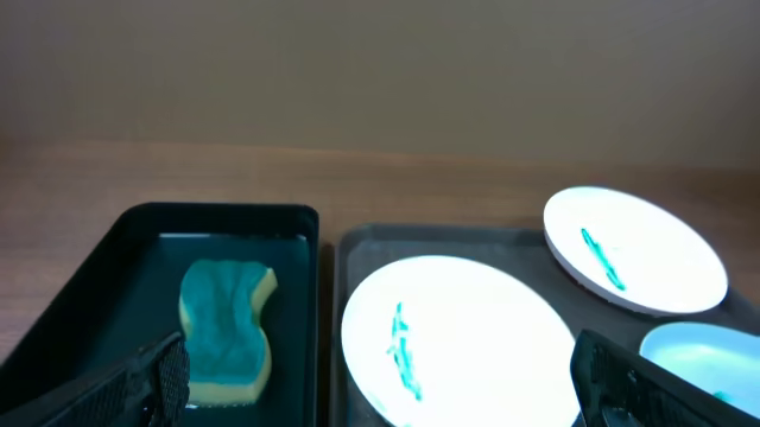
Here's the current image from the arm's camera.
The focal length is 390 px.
L/R offset to the sponge at (226,326) from the tips (millimeters)? Reply in plain English.
=> Seen from the wrist camera, the sponge at (226,326) is offset from the fingertips by 109 mm left.
How far back from the lens is the sponge at (226,326) (millimeters)? Reply in plain English.
=> The photo places the sponge at (226,326) at a depth of 272 mm.
